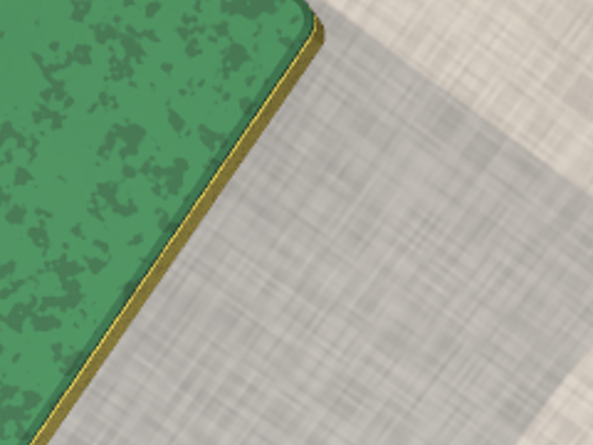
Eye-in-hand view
Point 85,406 is at a depth of 16 cm.
The z-distance from the camera to point 522,124 is 15 cm.
The camera depth at point 275,334 is 16 cm.
From point 275,334 to point 85,406 it is 4 cm.
From point 562,201 to point 347,70 it is 4 cm.
The picture puts point 347,70 at a depth of 15 cm.
